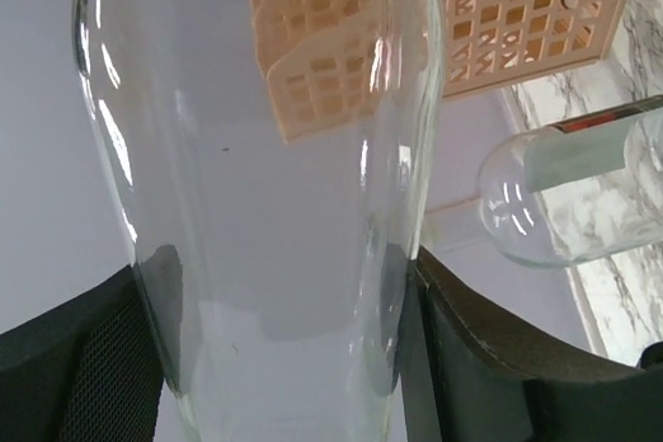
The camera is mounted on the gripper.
Which way to the bottle seen at column 650, row 169 from the tool tip, left or right?

Right.

In the approach direction, what's the distance between the fingertips and the bottle seen at column 650, row 169? (Unit: metres) Roughly is fine.

0.15 metres.

